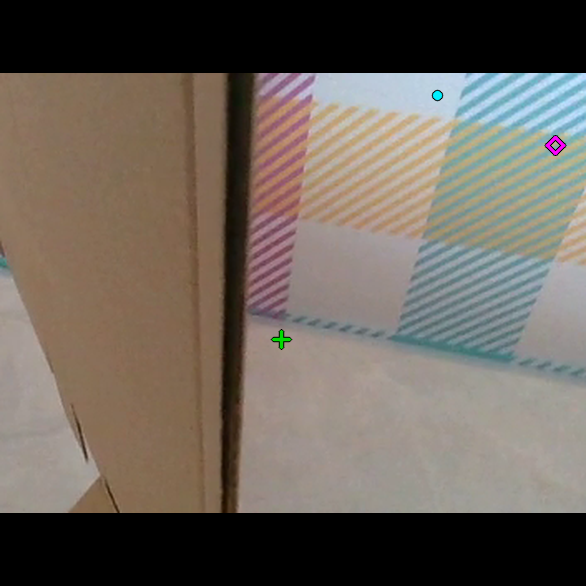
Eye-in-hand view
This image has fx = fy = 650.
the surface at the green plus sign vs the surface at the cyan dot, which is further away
The surface at the green plus sign
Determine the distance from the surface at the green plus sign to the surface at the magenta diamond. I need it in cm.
21.9 cm
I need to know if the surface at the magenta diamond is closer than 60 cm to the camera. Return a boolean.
True
